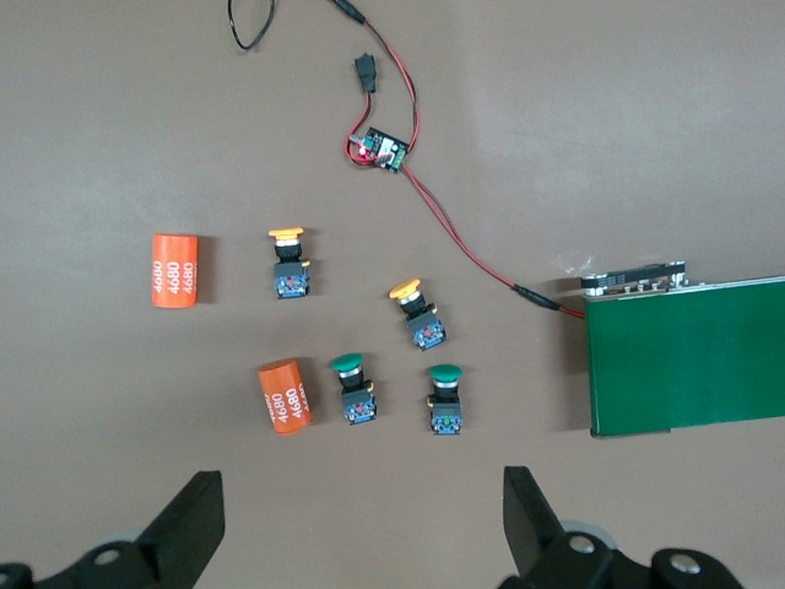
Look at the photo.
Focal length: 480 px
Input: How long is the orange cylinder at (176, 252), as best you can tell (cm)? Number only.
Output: 8.2
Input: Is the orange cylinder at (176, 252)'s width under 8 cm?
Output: yes
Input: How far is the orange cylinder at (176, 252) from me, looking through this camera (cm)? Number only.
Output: 53.2
